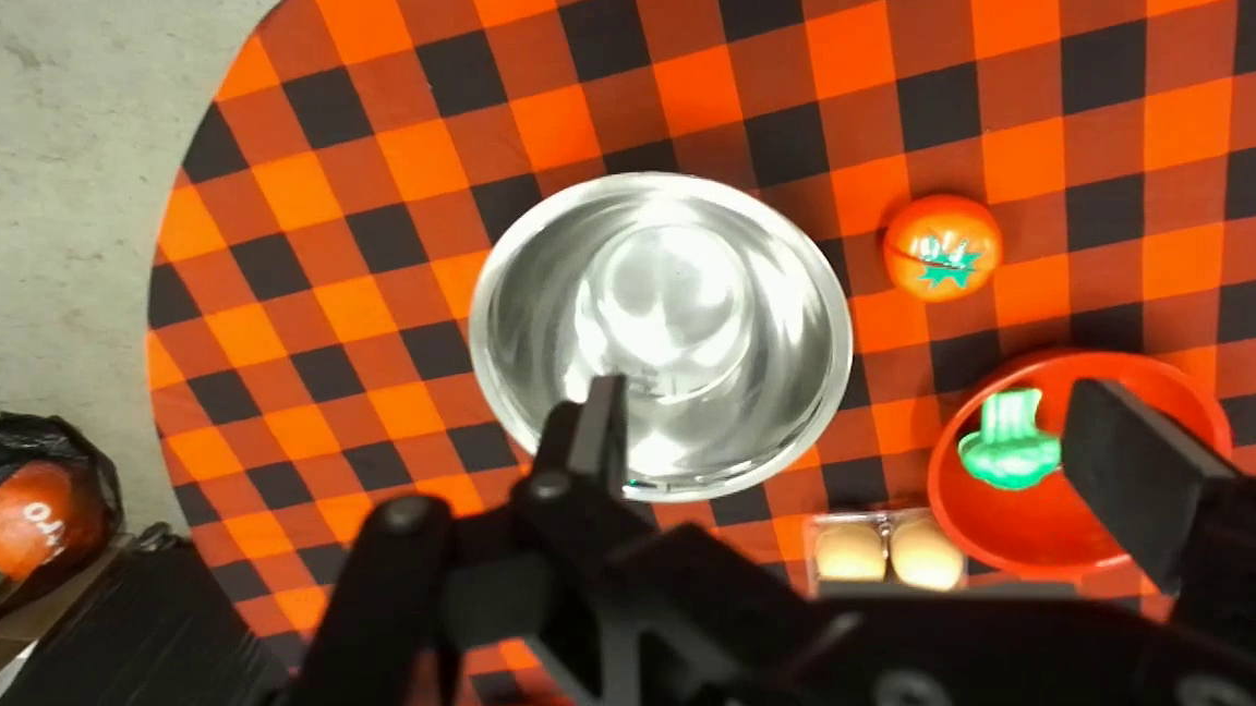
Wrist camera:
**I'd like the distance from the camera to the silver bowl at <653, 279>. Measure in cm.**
48.0

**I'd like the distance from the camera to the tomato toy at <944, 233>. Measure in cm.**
43.3

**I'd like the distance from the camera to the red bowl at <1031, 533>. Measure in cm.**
50.9

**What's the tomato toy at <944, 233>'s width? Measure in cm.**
6.2

